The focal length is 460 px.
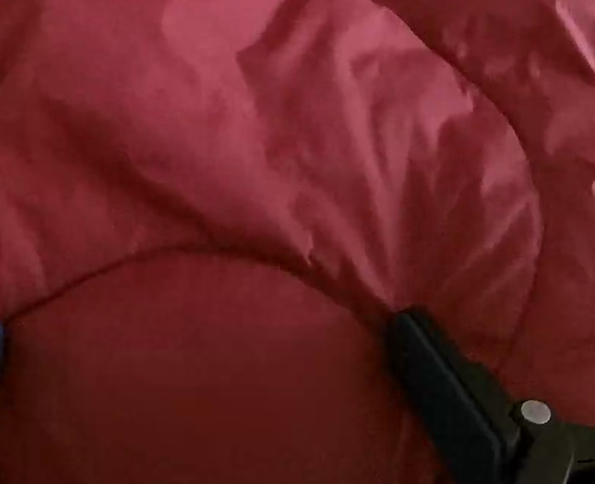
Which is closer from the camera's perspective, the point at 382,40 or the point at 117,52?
the point at 117,52

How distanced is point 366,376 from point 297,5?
0.326 feet

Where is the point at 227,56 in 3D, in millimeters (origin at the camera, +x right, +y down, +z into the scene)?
(-16, -44, 103)

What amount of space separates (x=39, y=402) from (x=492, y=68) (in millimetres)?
159

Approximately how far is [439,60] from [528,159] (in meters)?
0.042

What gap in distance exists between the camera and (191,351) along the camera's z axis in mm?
91

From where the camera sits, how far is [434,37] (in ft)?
0.461

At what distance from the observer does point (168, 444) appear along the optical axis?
8.5 cm

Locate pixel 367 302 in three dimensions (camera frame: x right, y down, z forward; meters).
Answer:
(0.016, 0.014, 0.106)

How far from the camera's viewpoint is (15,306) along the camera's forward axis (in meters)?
0.091

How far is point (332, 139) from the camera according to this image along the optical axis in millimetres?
107

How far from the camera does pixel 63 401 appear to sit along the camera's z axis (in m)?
0.085

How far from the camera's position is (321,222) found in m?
0.103

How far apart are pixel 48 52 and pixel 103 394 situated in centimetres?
7.5

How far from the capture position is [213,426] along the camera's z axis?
0.287 ft

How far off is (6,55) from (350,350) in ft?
0.345

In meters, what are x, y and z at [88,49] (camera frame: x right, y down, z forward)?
(-0.045, -0.042, 0.087)

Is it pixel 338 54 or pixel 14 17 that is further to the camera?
pixel 338 54

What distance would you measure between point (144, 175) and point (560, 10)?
15.8 centimetres

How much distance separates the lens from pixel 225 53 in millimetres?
103

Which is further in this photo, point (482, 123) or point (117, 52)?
point (482, 123)
